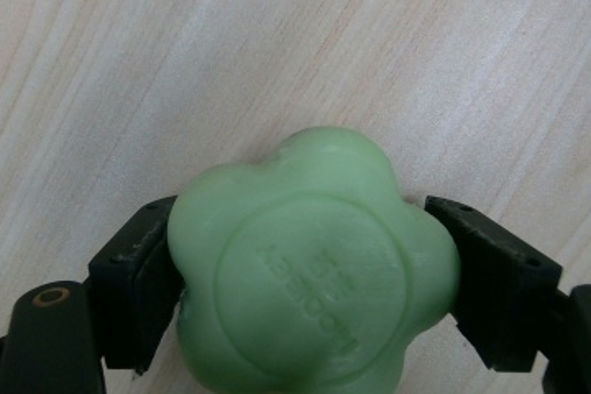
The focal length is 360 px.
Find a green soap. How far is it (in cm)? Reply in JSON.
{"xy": [317, 265], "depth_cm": 6.2}
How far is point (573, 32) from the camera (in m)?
0.10
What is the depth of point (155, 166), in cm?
10.4
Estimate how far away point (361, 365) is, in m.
0.06
